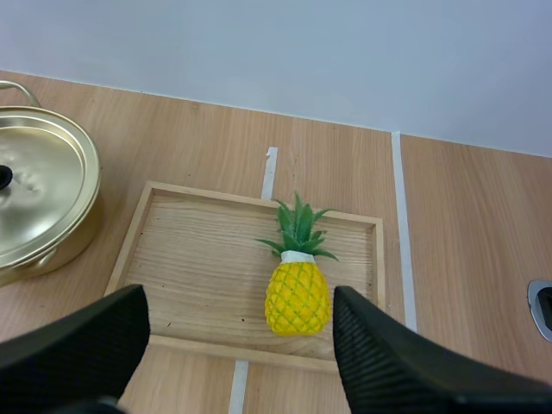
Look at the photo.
Out of point (528, 95) and point (438, 153), which is closer in? -> Should be point (528, 95).
What's the depth to point (384, 398)? -> It's roughly 73 millimetres from the lens.
Give me the range from the camera to point (272, 46). -> Somewhere near 366 millimetres.
Of point (93, 265) and point (452, 109), which sits deeper in the scene? -> That would be point (452, 109).
How distant is point (502, 75) from point (438, 153)? -> Roughly 115 millimetres in a straight line.
For this image, determine the depth of point (502, 75). -> It's about 365 millimetres away.
